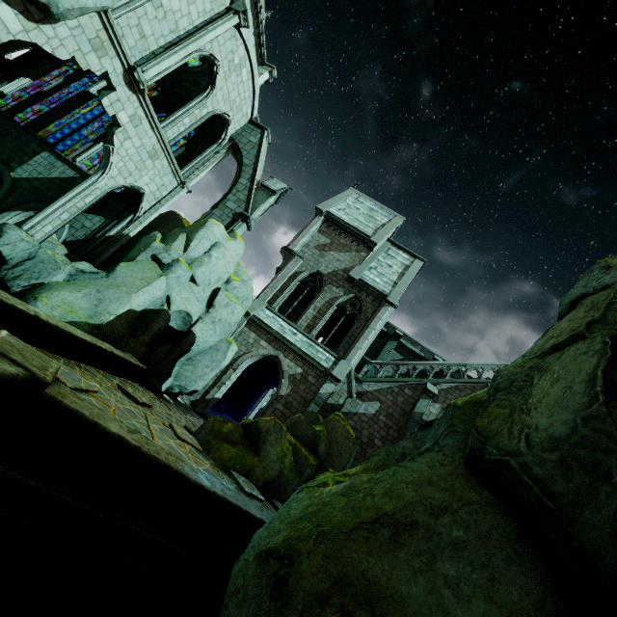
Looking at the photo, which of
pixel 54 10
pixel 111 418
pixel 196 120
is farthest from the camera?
pixel 196 120

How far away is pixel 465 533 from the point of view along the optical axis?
3354 millimetres

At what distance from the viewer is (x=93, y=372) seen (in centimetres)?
944

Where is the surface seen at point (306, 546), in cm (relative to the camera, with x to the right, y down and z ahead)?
(-3, 292, 379)

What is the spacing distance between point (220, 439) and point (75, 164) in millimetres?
18063

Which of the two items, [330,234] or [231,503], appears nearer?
[231,503]

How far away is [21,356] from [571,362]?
6.81m

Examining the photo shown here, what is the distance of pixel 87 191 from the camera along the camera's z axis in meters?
13.7

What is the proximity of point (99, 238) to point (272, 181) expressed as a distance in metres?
9.82

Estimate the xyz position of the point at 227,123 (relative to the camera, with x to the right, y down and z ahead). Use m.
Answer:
(-4.87, -11.03, 18.44)

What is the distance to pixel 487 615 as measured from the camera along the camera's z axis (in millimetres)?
2764

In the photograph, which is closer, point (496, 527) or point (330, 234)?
point (496, 527)

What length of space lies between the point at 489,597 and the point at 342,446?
11995mm

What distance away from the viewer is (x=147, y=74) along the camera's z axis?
496 inches

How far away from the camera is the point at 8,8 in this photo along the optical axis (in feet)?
29.2

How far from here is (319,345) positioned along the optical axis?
64.1 ft

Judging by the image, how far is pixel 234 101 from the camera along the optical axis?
1792 cm

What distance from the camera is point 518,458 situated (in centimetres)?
328

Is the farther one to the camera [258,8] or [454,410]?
[258,8]

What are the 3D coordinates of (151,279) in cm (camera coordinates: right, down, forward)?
(-651, -122, 1281)

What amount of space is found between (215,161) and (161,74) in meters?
5.28

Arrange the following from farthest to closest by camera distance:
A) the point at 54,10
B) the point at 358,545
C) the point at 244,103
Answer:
1. the point at 244,103
2. the point at 54,10
3. the point at 358,545

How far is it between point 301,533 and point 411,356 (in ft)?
67.2
